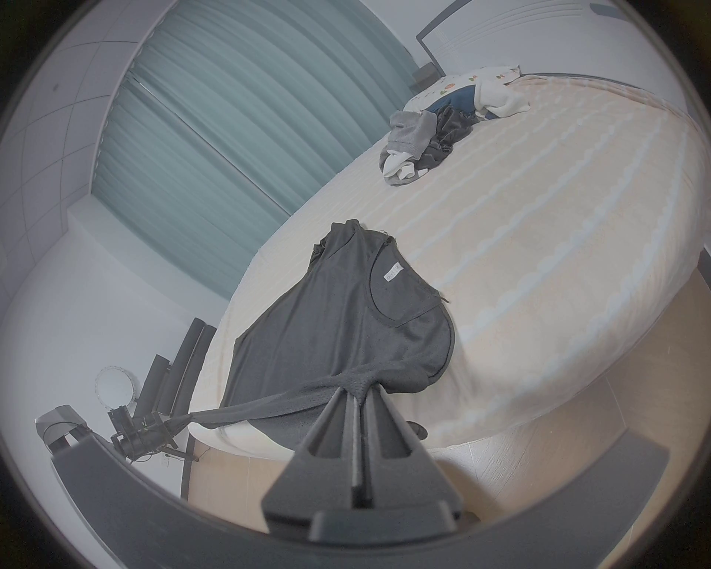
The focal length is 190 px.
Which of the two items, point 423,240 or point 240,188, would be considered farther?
point 240,188

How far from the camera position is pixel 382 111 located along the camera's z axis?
1.20 meters

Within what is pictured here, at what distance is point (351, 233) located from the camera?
0.45m

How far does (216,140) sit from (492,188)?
6.480 ft

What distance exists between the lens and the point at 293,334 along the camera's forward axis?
15.04 inches

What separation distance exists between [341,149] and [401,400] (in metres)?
1.72

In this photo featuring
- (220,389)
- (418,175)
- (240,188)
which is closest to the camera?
(418,175)

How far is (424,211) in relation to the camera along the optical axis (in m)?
0.34

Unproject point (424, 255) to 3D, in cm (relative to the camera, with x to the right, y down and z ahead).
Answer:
(10.4, -4.3, 27.6)

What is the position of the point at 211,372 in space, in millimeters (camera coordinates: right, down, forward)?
(-591, 365, 636)

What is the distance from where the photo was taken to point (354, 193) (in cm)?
66.6

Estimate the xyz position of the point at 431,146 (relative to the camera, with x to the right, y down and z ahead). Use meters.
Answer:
(0.186, -0.331, 0.384)

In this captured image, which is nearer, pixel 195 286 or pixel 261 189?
pixel 261 189

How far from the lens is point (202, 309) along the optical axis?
2.06 meters

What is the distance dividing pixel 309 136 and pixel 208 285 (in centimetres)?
221.6

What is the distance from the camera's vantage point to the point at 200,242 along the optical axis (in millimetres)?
1787

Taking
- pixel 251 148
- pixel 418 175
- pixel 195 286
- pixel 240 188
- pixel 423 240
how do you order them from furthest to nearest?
pixel 195 286
pixel 240 188
pixel 251 148
pixel 418 175
pixel 423 240

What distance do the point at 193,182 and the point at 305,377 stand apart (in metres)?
2.12

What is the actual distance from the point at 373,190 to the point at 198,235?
213.6cm

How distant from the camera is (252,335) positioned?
0.52m

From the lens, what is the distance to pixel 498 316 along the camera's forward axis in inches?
6.27

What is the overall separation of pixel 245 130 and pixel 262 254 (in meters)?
1.06

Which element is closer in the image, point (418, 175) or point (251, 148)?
point (418, 175)
